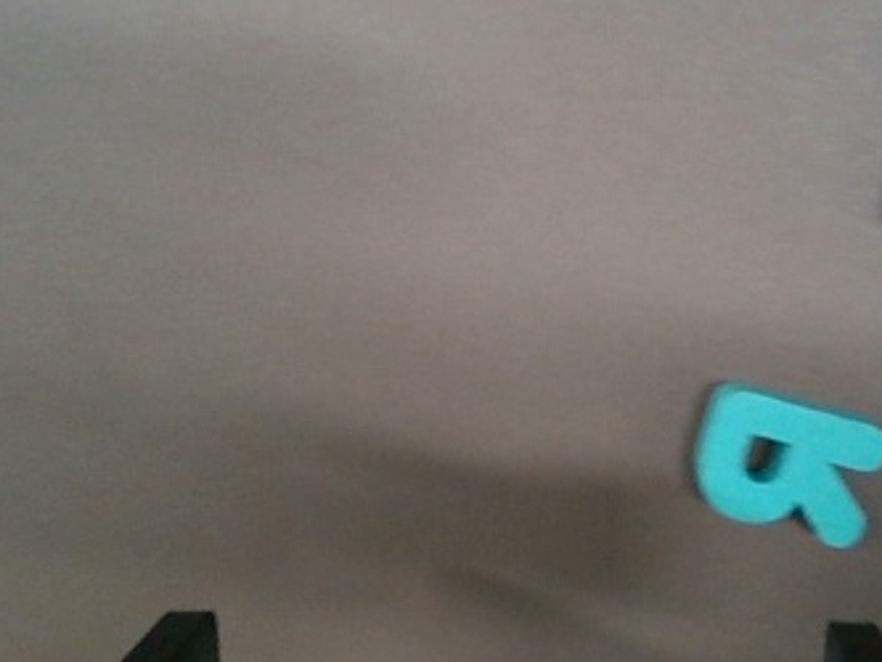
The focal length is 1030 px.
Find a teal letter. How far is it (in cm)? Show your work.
Location: (790, 459)
Endpoints: (773, 523), (806, 403)
Apparent span = sqrt((806 - 773)**2 + (523 - 403)**2) = 124 px
Real span ~ 2.4 cm
Distance = focal length * real span / apparent span = 1030 * 2.4 / 124 = 19.9 cm
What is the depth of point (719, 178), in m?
0.192
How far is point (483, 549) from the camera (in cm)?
20.5
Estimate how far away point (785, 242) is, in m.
0.194
